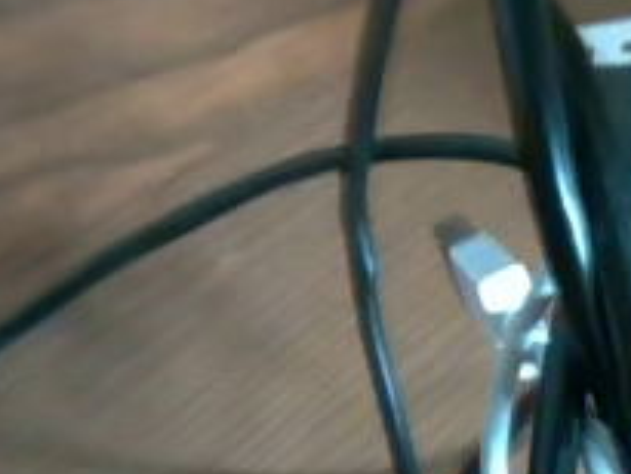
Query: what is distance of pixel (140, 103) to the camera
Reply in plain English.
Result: Its depth is about 281mm.
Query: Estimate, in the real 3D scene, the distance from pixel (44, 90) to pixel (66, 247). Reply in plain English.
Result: My estimate is 41mm.
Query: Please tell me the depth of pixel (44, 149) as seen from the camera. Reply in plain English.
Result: The camera is 266mm from pixel (44, 149).
